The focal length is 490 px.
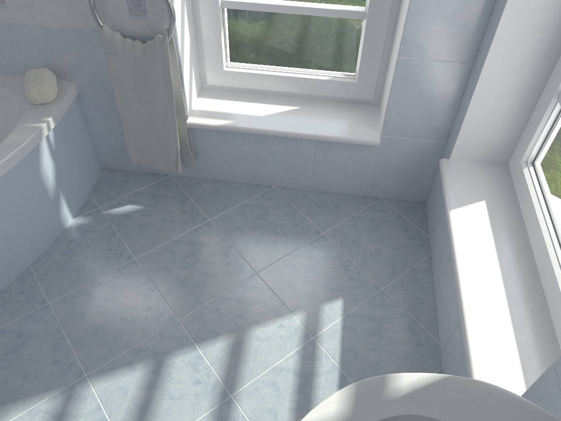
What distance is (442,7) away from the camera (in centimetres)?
150

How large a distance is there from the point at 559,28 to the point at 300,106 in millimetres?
945

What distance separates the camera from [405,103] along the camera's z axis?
176 centimetres

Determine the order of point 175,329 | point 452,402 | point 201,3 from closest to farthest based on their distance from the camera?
point 452,402, point 175,329, point 201,3

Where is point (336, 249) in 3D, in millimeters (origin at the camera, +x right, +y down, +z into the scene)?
(222, 155, 1918)

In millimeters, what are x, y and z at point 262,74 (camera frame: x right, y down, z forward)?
(-74, -551, 1966)

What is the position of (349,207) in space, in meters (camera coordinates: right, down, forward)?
(0.29, -0.01, 2.08)

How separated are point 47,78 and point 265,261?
1046 millimetres

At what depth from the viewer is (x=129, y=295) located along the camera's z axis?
5.75 ft

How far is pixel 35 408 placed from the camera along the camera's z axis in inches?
58.0

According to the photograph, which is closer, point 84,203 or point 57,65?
point 57,65

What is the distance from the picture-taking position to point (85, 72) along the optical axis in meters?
1.85

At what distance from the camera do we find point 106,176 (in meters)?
2.17

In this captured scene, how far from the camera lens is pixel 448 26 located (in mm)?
1538

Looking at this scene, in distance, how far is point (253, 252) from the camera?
190cm

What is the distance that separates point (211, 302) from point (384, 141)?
90cm

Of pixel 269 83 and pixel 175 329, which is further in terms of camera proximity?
pixel 269 83

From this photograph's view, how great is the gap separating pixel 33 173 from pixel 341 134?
44.5 inches

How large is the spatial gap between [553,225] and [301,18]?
1.11m

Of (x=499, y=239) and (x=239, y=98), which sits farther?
(x=239, y=98)

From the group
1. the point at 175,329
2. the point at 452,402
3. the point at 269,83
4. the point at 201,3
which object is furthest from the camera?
the point at 269,83

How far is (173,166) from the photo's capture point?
2027 mm

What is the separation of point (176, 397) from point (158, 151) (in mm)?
970
